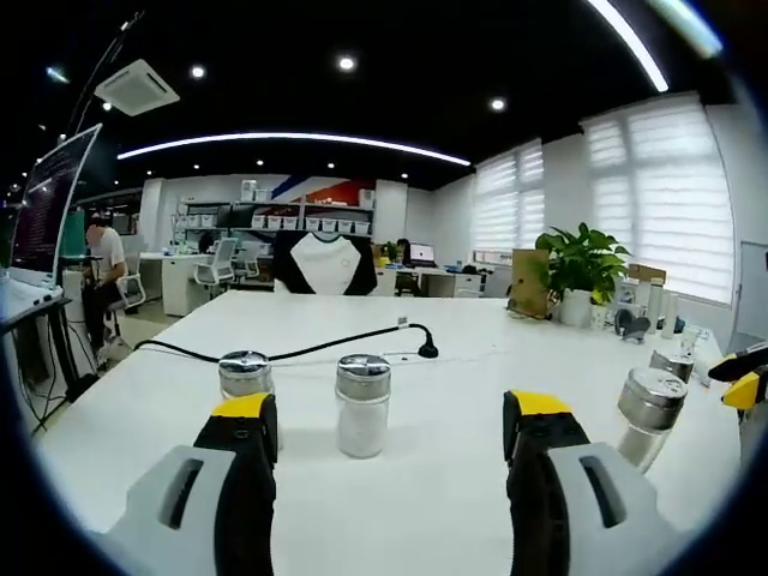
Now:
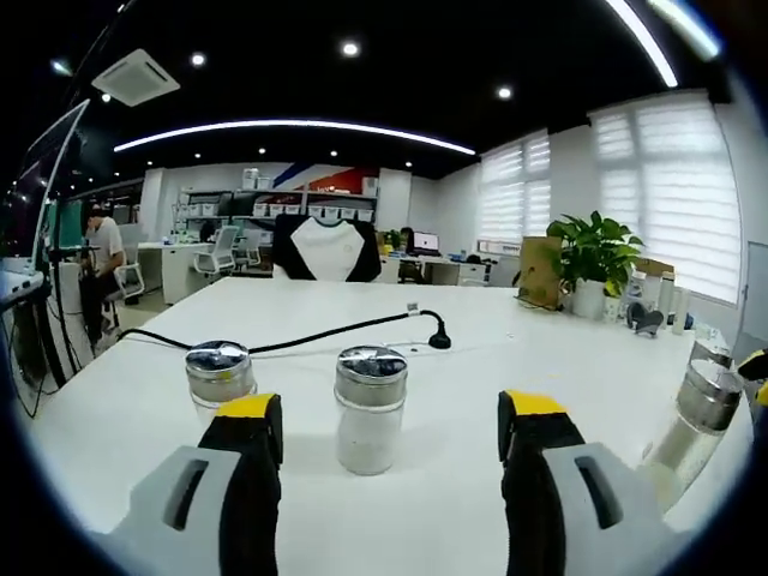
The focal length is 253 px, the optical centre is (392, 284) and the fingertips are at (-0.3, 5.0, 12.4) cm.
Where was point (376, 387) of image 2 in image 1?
[367, 384]
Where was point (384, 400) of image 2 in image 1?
[374, 394]
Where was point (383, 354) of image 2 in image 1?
[373, 361]
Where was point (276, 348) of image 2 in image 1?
[284, 357]
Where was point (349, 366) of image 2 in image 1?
[347, 369]
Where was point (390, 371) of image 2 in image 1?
[377, 372]
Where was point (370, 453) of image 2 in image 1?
[363, 439]
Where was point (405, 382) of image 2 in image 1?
[389, 381]
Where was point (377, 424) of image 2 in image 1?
[368, 414]
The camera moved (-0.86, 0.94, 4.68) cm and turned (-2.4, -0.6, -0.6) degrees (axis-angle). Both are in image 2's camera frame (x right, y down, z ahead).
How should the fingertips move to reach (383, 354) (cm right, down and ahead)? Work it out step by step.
In image 1: (373, 361)
Lens distortion: small
With the camera's turn undone = (373, 361) rotated by (2.4, 0.6, 0.6) degrees = (375, 349)
Parallax in x = 375 − 383 = -8 px, too small to triangulate
Estimated depth ≈ 15.5 cm
Right of the camera = (x − centre x) × depth / focal length = (383 − 392) × 15.5 / 253 = -0.6 cm
Down from the camera = (y − centre y) × depth / focal length = (354 − 284) × 15.5 / 253 = 4.3 cm
From the fingertips = (right, down, depth) − fingertips = (-0.6, 4.3, 15.5) − (-0.3, 5.0, 12.4) = (-0.3, -0.7, 3.1) cm
Would the fingertips close on that exact spot? no
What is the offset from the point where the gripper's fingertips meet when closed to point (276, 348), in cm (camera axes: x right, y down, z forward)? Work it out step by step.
In image 1: (284, 357)
Lens distortion: too large to triangulate
Estimated depth ≈ 29.0 cm
Right of the camera ≈ -14.8 cm
Down from the camera ≈ 8.1 cm
From the fingertips = (right, down, depth) − fingertips = (-14.8, 8.1, 29.0) − (-0.3, 5.0, 12.4) = (-14.5, 3.1, 16.6) cm
Would the fingertips close on that exact spot? no
